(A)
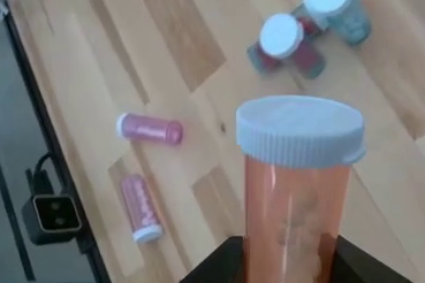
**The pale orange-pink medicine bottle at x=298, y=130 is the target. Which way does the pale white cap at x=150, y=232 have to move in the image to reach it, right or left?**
right

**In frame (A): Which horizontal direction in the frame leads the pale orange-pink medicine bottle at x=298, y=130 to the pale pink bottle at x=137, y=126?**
left

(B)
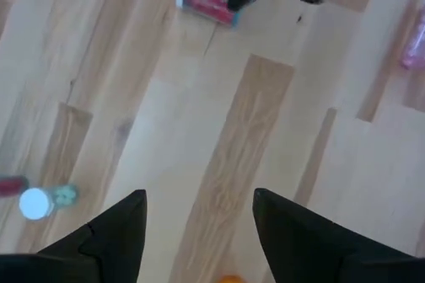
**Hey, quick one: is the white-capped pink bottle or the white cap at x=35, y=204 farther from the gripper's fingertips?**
the white-capped pink bottle

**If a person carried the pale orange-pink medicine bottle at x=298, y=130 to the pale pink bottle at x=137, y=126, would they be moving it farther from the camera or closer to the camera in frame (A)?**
farther

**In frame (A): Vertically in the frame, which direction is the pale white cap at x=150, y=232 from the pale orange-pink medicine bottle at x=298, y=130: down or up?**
down

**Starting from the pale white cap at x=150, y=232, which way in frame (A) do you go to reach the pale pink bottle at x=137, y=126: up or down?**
up

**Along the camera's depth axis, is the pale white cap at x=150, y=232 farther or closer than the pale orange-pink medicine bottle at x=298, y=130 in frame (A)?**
farther

